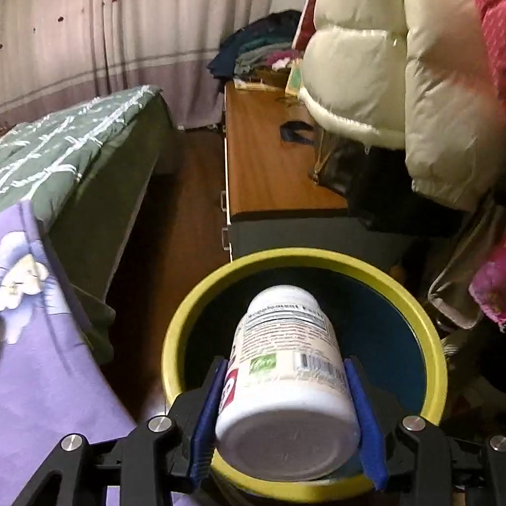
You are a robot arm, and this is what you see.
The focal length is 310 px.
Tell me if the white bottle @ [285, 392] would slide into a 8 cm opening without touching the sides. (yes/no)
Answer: Yes.
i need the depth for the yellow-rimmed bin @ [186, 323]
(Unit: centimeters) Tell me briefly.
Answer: In this image, the depth of the yellow-rimmed bin @ [186, 323] is roughly 24.4 cm.
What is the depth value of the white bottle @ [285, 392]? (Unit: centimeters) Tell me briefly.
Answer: The white bottle @ [285, 392] is at a depth of 7.9 cm.
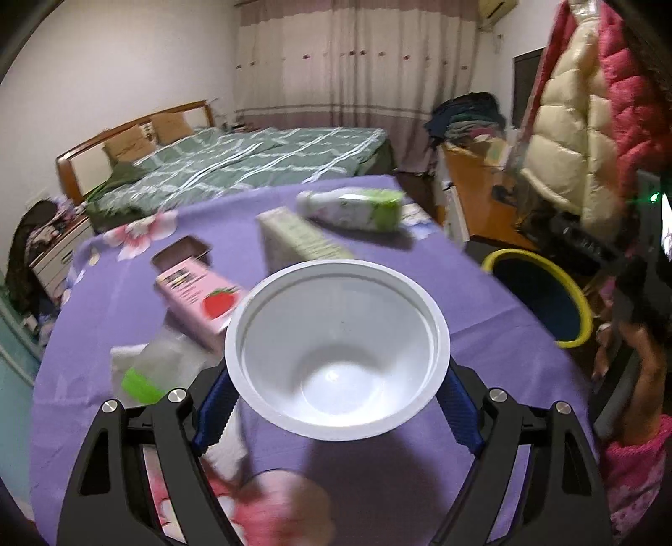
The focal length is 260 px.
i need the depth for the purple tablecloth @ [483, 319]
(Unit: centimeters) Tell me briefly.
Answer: In this image, the depth of the purple tablecloth @ [483, 319] is roughly 22.7 cm.
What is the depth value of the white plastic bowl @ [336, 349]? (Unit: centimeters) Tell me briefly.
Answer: The white plastic bowl @ [336, 349] is at a depth of 12.5 cm.
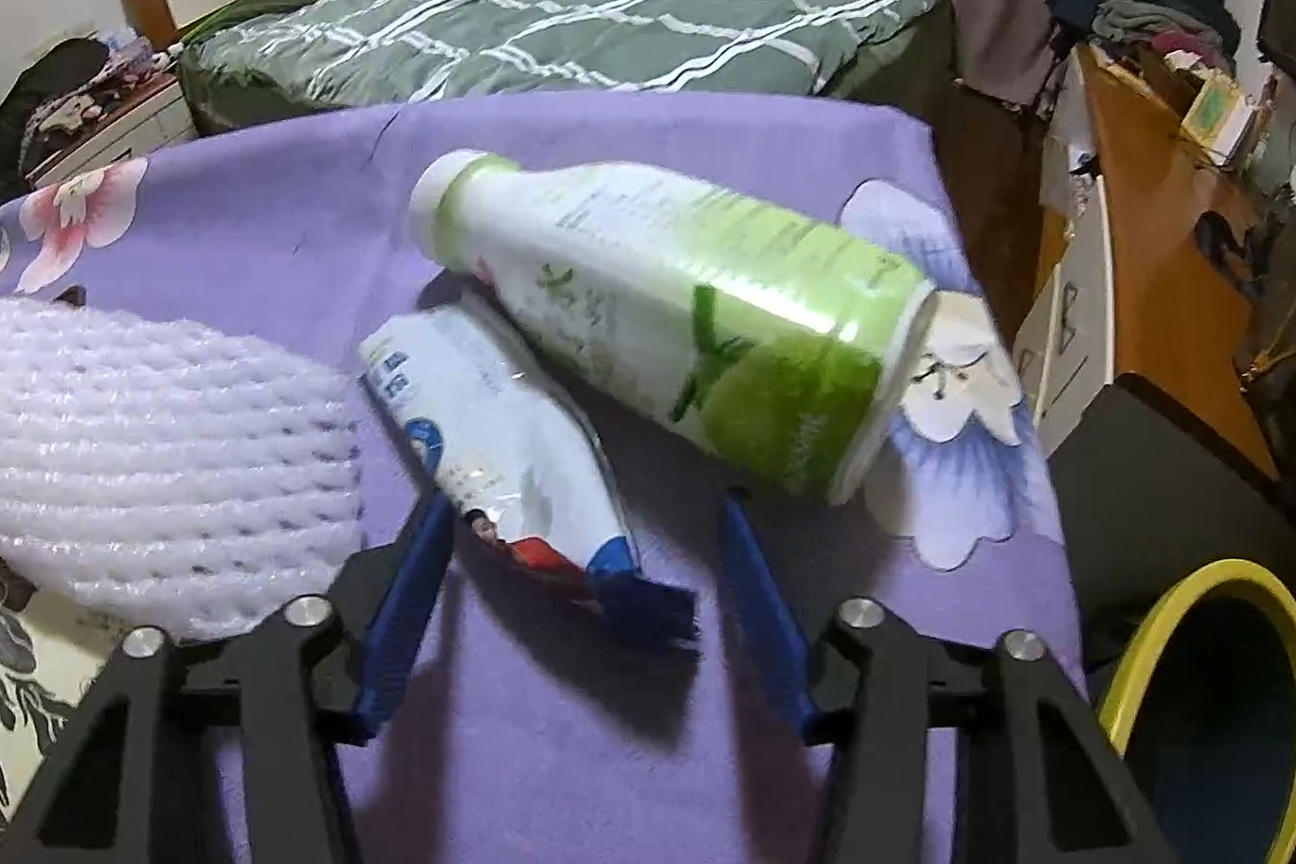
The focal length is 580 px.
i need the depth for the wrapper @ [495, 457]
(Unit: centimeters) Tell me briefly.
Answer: In this image, the depth of the wrapper @ [495, 457] is roughly 12.4 cm.
